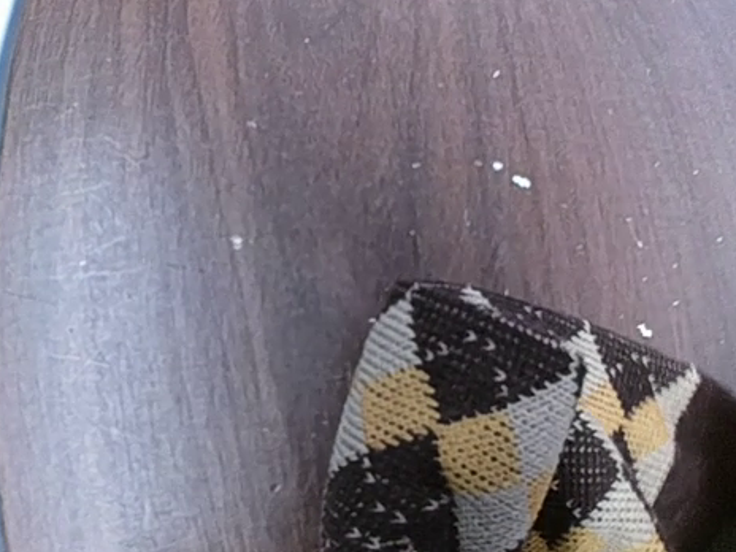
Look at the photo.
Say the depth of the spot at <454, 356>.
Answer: 8.7 cm
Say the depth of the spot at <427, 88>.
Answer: 13.0 cm
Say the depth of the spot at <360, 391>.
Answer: 9.0 cm
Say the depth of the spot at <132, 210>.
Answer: 10.7 cm
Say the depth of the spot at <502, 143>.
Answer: 13.1 cm
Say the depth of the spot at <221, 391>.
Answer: 10.1 cm
